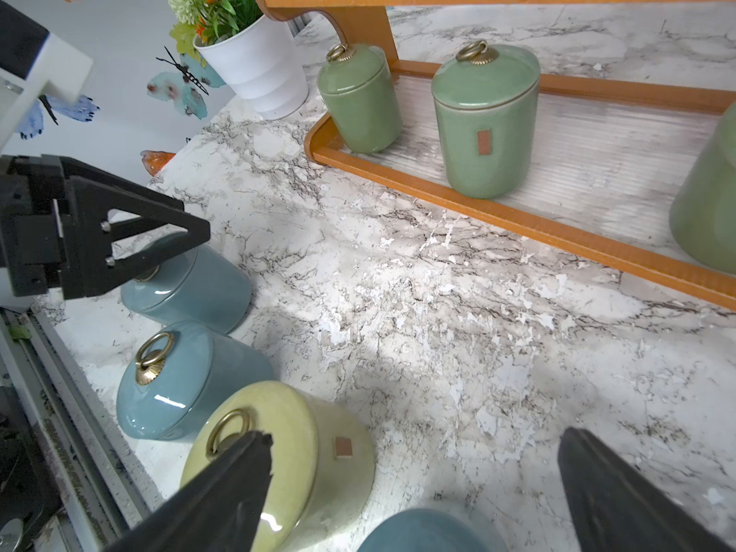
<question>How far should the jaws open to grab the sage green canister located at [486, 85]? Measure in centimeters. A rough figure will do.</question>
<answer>7</answer>
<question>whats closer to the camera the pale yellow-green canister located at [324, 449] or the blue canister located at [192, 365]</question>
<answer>pale yellow-green canister</answer>
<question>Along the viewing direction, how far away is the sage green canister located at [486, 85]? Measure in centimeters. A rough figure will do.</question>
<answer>21</answer>
